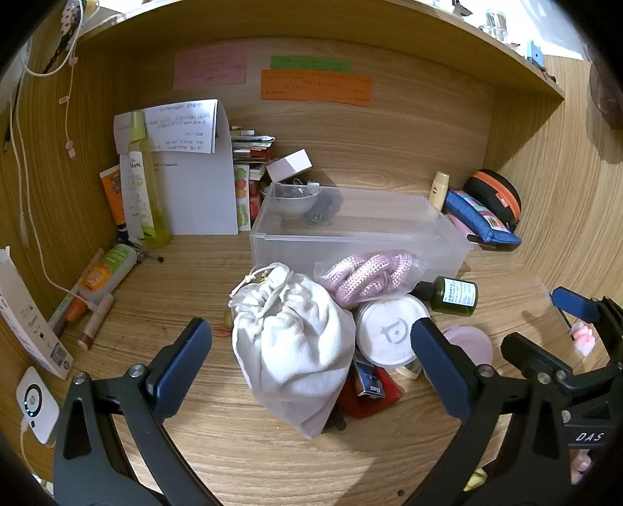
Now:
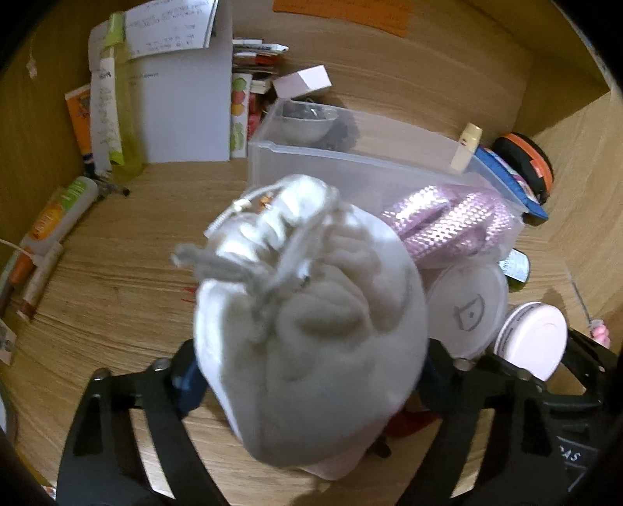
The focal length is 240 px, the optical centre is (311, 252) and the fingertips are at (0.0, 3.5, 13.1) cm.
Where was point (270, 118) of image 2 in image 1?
[267, 200]
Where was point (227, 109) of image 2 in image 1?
[232, 194]
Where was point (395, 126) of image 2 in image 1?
[365, 193]
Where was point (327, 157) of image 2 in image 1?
[301, 240]
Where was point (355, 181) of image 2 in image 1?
[322, 251]
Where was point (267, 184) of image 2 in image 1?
[263, 265]
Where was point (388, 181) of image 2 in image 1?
[345, 248]
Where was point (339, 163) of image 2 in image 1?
[309, 243]
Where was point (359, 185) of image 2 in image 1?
[325, 253]
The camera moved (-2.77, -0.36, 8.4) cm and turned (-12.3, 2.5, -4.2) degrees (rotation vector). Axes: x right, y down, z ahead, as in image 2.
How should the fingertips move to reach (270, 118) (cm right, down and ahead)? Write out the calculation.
Match in image 1: (267, 200)
Lens distortion: too large to triangulate
Estimated depth: about 16.2 cm
Right of the camera: about -3.2 cm
Down from the camera: about -10.3 cm
Offset = (right, down, depth) - fingertips = (-3.2, -10.3, 16.2) - (0.0, 3.5, 13.1) = (-3.2, -13.8, 3.1) cm
Would closing now pinch that exact spot? no
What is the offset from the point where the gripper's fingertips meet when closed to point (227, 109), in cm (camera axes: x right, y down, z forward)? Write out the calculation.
Match in image 1: (232, 194)
Lens distortion: too large to triangulate
Estimated depth: about 22.4 cm
Right of the camera: about -9.5 cm
Down from the camera: about -16.1 cm
Offset = (right, down, depth) - fingertips = (-9.5, -16.1, 22.4) - (0.0, 3.5, 13.1) = (-9.5, -19.6, 9.3) cm
Would closing now pinch that exact spot? no
